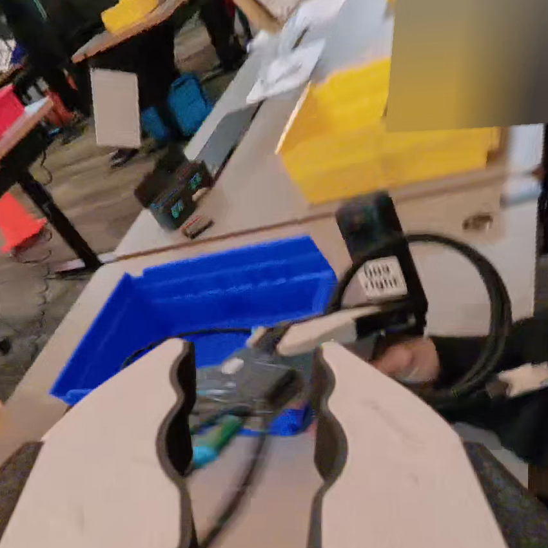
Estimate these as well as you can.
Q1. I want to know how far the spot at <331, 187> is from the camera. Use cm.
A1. 84 cm

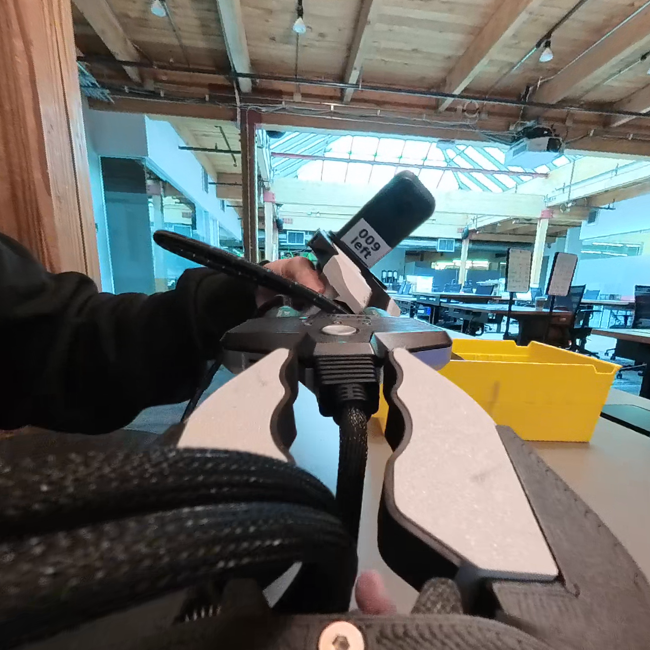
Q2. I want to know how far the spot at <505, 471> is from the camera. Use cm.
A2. 8 cm

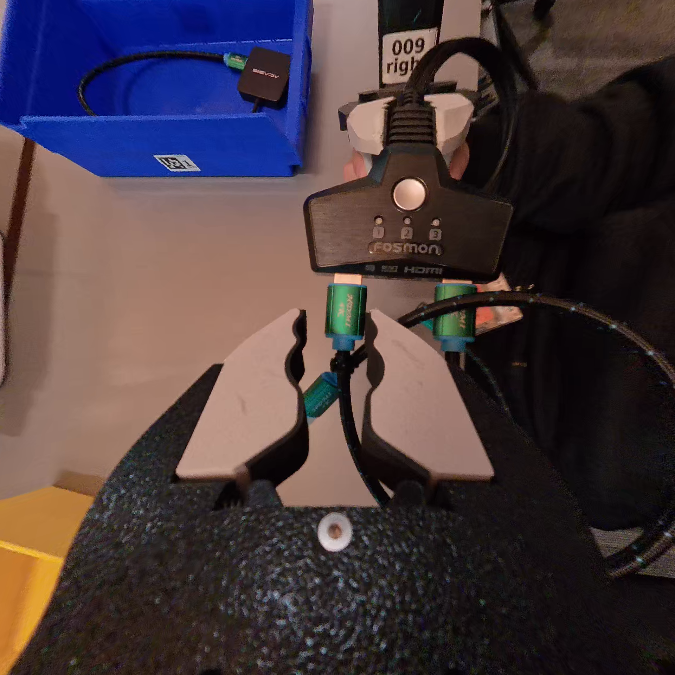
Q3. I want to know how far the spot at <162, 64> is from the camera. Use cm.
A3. 38 cm

